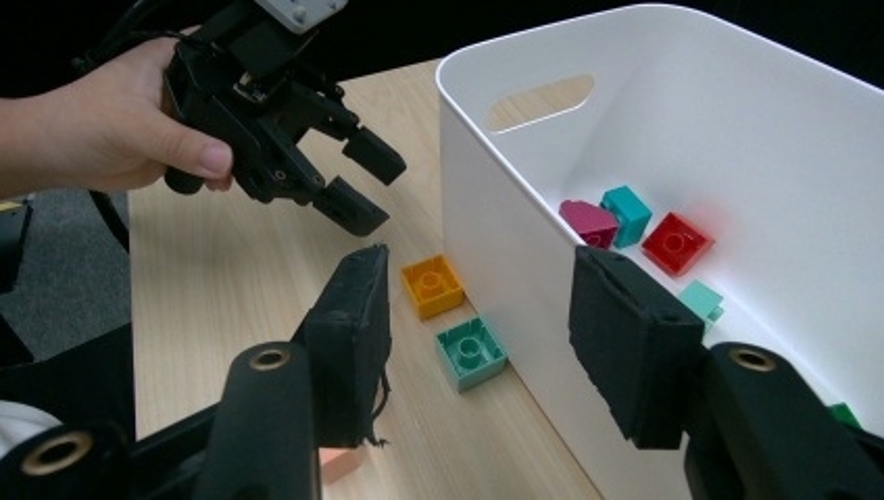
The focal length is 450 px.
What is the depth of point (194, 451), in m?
0.07
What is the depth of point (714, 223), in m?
0.30
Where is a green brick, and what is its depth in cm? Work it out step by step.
Location: (474, 351)
Edges: (456, 325), (483, 379)
Size in the image = √((483 − 456)² + (379 − 325)²) = 60 px
True size ≈ 3.5 cm
Distance from the camera = focal length × true size / size in the image = 450 × 3.5 / 60 = 26.2 cm
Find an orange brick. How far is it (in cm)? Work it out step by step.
Location: (436, 284)
Edges: (421, 261), (444, 310)
Size in the image = √((444 − 421)² + (310 − 261)²) = 54 px
True size ≈ 3.6 cm
Distance from the camera = focal length × true size / size in the image = 450 × 3.6 / 54 = 30.0 cm
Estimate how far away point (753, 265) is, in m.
0.29
